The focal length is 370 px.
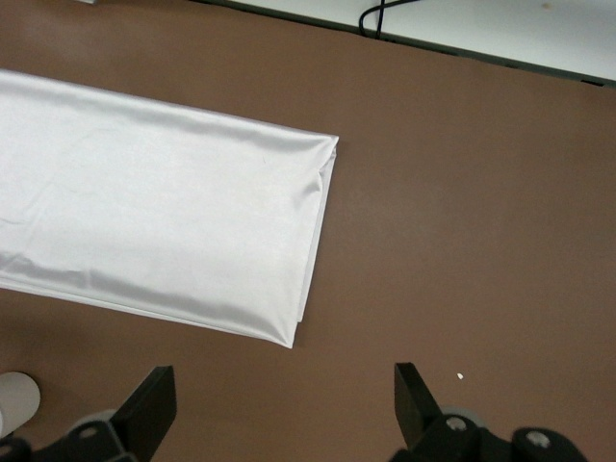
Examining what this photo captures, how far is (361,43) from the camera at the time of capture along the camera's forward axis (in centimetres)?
62.1

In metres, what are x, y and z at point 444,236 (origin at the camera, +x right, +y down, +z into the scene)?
(0.223, 0.006, 0.619)

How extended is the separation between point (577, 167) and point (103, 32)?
0.828 metres

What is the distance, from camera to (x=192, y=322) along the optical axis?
0.608m

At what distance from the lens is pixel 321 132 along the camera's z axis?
24.39 inches

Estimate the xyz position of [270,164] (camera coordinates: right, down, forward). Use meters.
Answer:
(-0.064, -0.113, 0.614)

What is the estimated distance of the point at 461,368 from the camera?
61.8 cm

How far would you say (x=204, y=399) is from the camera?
0.615 m

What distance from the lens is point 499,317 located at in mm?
619

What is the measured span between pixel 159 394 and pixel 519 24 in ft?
2.435

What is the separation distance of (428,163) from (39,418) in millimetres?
775

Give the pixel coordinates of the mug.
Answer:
(14,398)

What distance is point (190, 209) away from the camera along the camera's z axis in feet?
2.012

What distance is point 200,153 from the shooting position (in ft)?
2.015

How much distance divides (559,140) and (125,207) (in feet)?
2.408
